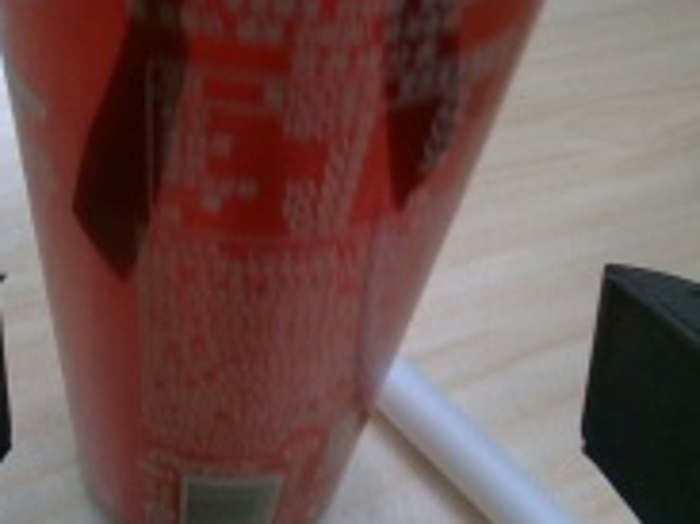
**Range to the can at column 265, row 162? (Unit: centimetres) Don't use digits.**
Seven centimetres.

**Which of the spot at pixel column 9, row 483 and the spot at pixel column 330, row 212 is at the front, depth-wise?**
The spot at pixel column 330, row 212.

**what depth is the spot at pixel column 652, row 124 at
(Unit: centimetres) Don't use digits.**
Twenty-six centimetres.

